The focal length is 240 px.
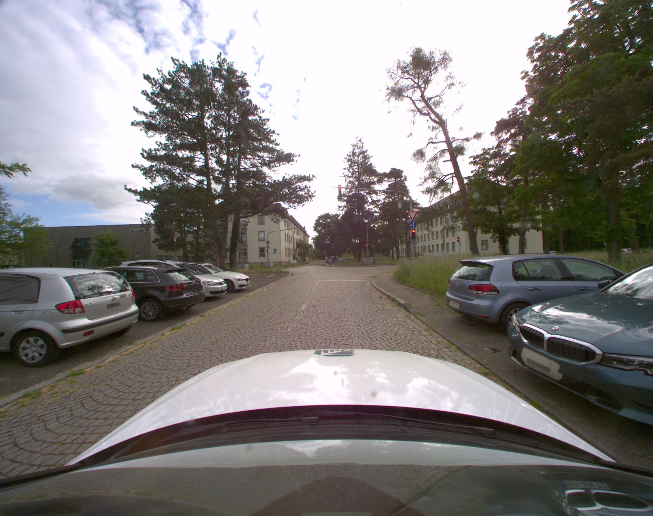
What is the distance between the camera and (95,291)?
4820mm

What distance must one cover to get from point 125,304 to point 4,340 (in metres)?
1.50

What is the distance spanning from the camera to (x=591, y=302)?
9.55ft

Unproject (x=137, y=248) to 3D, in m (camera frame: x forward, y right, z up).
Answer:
(53.05, -42.06, 1.75)

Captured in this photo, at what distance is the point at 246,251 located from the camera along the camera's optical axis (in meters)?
53.0

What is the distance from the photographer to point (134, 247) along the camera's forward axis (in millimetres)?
53135

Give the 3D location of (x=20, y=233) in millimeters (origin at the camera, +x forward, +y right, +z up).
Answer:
(30244, -38500, 2751)

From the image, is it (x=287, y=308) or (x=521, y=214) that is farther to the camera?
(x=521, y=214)

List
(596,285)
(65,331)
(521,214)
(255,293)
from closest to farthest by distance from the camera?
(596,285) < (65,331) < (255,293) < (521,214)

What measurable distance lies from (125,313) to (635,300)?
7.88m

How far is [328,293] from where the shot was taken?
10.4m

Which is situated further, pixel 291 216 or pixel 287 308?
pixel 291 216

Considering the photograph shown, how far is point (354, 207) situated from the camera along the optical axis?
44.9 m

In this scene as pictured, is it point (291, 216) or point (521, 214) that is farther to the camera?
point (291, 216)

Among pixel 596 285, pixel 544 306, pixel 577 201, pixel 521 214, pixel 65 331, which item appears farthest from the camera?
pixel 521 214

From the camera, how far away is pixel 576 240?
75.4 m

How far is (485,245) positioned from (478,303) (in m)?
57.1

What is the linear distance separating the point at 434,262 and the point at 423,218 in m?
13.2

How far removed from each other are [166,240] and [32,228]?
51.9ft

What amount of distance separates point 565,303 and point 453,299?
2.40m

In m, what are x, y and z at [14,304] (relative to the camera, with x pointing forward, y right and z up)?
(3.83, -4.96, -0.75)

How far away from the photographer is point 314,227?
62171 millimetres

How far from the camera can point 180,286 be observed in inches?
266
